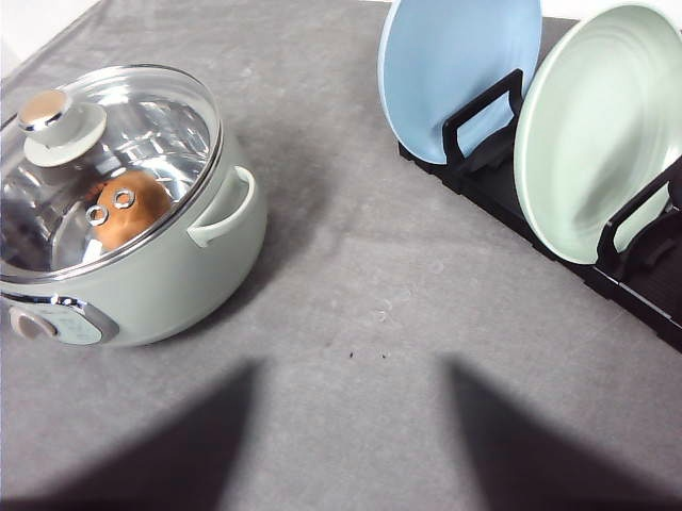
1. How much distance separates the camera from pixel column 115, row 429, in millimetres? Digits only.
424
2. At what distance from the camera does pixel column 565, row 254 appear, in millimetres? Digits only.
391
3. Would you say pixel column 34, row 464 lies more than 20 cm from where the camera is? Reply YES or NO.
YES
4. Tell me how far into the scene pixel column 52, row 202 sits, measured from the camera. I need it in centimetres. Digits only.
50.0
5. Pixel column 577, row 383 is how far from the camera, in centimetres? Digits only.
38.1
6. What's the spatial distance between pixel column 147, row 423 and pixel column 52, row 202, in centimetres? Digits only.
25.2
